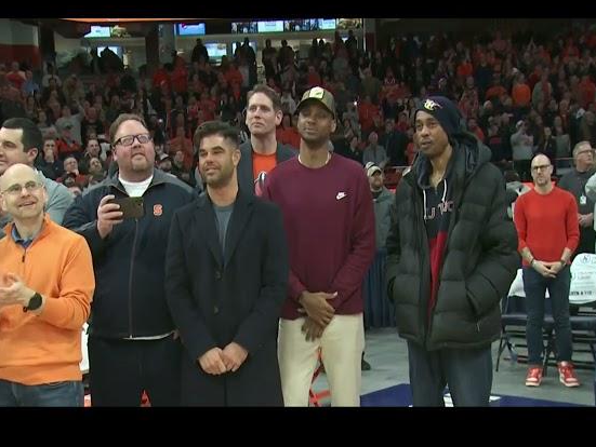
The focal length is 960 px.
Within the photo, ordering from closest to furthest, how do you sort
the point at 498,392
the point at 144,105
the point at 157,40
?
the point at 498,392 → the point at 144,105 → the point at 157,40

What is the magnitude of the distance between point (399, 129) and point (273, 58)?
533cm

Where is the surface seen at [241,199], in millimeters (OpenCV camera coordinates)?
(-263, -114, 4495)

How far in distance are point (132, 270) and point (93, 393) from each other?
62 cm

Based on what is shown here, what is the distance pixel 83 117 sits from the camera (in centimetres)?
1718

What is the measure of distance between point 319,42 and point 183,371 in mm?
17491

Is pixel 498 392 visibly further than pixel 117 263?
Yes

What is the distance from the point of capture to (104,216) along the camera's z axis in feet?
14.5

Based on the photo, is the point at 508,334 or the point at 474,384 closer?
the point at 474,384

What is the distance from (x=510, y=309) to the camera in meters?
8.79

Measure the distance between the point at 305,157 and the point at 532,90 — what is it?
13.6 metres

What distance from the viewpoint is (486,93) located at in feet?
59.1

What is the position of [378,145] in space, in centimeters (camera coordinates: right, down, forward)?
(131, -128, 1568)

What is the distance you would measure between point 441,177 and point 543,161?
375 centimetres

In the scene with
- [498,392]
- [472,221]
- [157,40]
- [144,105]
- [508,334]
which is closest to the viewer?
[472,221]

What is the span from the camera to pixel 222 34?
2241 cm

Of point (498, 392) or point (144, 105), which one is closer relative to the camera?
point (498, 392)

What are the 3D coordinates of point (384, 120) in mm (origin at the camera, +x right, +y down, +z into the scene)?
(1554, -1855, 17213)

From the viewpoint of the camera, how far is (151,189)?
4671 millimetres

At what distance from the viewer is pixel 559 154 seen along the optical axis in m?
15.2

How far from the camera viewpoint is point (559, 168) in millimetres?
14578

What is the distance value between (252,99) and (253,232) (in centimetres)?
104

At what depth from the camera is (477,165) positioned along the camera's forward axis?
14.6 feet
